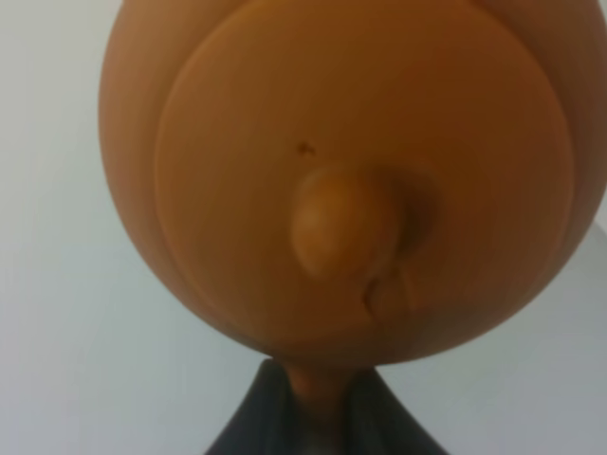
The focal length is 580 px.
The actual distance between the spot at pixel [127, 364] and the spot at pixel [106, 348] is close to 0.5 inches.
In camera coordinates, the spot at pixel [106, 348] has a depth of 11.9 inches.
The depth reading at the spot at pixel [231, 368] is 11.7 inches.
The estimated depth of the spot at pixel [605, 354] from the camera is 11.7 inches.
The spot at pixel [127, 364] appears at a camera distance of 11.8 inches.
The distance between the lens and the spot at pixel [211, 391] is 11.7 inches.
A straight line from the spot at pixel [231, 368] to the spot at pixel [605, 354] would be 7.5 inches long.
